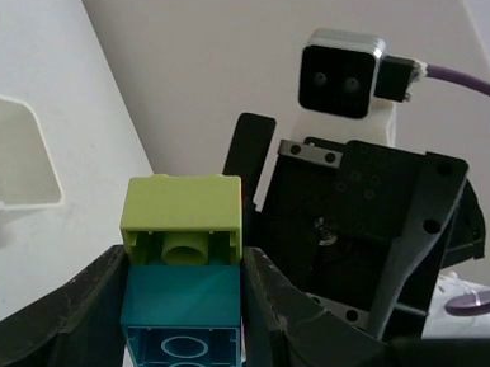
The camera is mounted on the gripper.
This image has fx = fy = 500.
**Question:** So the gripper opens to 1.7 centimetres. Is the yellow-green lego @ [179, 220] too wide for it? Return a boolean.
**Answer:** True

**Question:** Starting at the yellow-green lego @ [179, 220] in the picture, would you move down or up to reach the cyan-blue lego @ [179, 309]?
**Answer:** Down.

